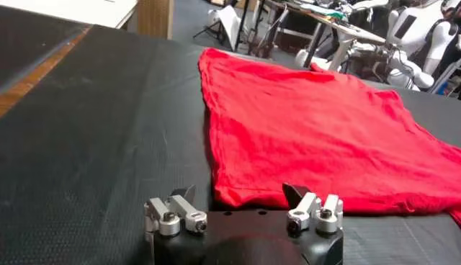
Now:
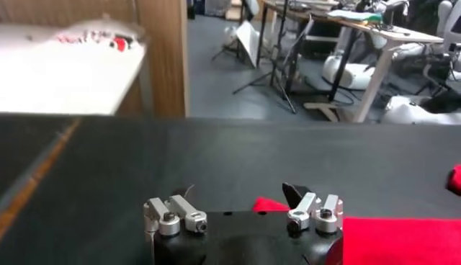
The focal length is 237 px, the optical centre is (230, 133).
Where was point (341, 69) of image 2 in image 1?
[308, 60]
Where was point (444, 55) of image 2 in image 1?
[383, 52]
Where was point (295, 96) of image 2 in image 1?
hidden
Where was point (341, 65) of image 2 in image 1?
[308, 56]
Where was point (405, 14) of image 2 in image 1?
[368, 20]
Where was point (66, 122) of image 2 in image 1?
[82, 25]
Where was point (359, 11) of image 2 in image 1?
[327, 8]
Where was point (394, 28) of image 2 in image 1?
[350, 26]
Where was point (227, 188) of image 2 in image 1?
[193, 71]
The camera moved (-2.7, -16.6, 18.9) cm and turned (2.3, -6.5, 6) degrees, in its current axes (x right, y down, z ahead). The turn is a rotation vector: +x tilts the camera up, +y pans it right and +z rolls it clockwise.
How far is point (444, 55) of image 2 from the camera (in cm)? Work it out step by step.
Match in image 1: (383, 52)
Lens distortion: small
Corrected for the turn = (383, 52) rotated by (-2.3, 6.5, -6) degrees = (412, 38)
Parallax in x = 412 − 444 = -32 px
Pixels from centre = 412 − 230 = 182 px
Depth = (focal length × move right − pixels from centre × move ahead) ÷ parallax = (237 × (-2.7) − 182 × 18.9) ÷ (-32) = (-639.9 − 3439.8) ÷ (-32) = -4079.7 ÷ (-32) = 127.5 cm
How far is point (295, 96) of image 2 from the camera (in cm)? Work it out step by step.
Match in image 1: hidden, so can't triangulate
Depth ≈ 236.6 cm
